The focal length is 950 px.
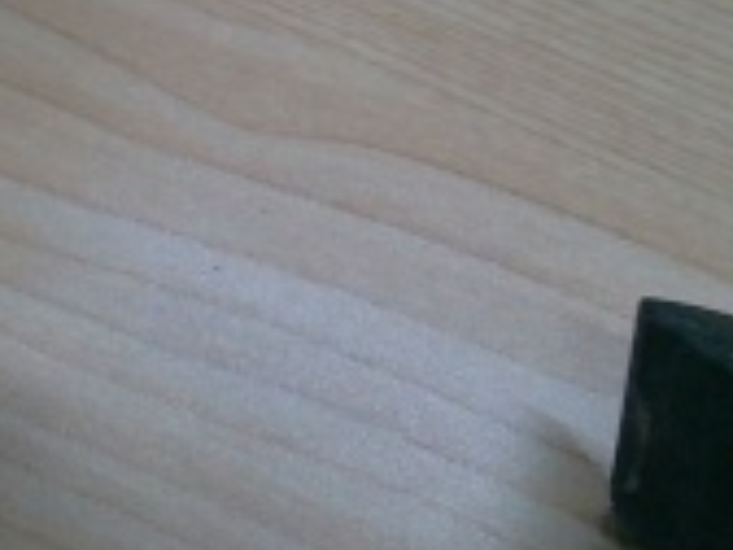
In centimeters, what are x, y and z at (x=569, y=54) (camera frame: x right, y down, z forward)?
(3.5, -3.9, 18.0)

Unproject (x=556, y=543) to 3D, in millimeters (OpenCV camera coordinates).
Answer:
(26, 38, 142)

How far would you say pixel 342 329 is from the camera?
0.491 feet

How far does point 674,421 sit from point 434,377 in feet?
0.173

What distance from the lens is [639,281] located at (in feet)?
0.533

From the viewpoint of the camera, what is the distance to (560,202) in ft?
0.545

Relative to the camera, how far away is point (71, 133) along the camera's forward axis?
15.5 cm

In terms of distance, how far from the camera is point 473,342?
0.501ft

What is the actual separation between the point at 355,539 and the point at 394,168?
0.202ft

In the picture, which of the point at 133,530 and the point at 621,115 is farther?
the point at 621,115

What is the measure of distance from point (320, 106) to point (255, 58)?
1.5 cm

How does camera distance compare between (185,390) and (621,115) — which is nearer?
(185,390)

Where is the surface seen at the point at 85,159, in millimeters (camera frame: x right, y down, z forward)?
(-47, -19, 153)

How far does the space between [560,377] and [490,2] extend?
0.237ft

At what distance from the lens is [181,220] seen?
0.152 m

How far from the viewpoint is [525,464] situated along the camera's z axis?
14.6 cm

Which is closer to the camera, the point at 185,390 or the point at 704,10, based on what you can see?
the point at 185,390

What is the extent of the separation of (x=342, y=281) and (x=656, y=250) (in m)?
0.052

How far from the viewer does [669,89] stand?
0.591 ft

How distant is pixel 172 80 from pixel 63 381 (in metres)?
0.057

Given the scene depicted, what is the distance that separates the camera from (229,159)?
0.158 metres
